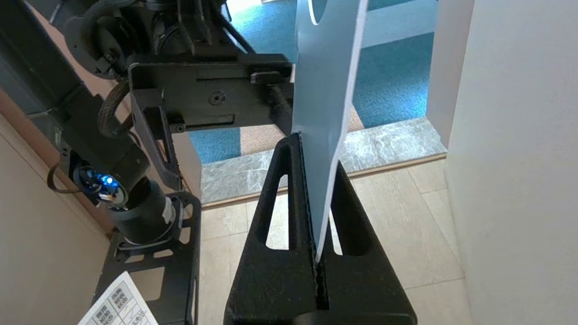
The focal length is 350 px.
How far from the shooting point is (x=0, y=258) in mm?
700

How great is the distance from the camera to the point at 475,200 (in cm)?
84.3

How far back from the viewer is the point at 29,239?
0.79 metres

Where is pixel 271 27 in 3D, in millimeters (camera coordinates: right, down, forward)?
(-124, -921, 2368)

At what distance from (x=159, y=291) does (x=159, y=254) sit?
0.07 metres

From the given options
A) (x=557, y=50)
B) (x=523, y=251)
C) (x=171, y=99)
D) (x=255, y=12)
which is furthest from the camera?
(x=255, y=12)

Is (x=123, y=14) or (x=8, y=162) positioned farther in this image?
(x=8, y=162)

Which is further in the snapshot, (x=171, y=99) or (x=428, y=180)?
(x=428, y=180)

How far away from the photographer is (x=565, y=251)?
45.3 centimetres

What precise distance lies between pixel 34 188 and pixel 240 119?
2.754 feet

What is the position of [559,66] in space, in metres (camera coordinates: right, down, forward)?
(0.344, -0.122, 0.461)

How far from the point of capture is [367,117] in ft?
4.87

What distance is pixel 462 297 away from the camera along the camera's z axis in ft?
2.96

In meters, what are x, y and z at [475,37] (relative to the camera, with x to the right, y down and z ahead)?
(0.430, -0.288, 0.827)

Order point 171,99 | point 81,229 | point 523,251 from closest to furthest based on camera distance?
point 171,99, point 523,251, point 81,229

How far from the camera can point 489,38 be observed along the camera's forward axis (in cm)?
73.2

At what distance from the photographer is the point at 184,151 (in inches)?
48.40

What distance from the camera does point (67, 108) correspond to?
1.142 ft

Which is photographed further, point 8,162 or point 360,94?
point 360,94

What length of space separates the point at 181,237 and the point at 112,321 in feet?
0.90

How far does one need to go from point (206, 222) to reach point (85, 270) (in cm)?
40.5

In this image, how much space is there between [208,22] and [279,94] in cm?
7.2

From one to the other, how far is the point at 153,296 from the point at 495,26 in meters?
0.78
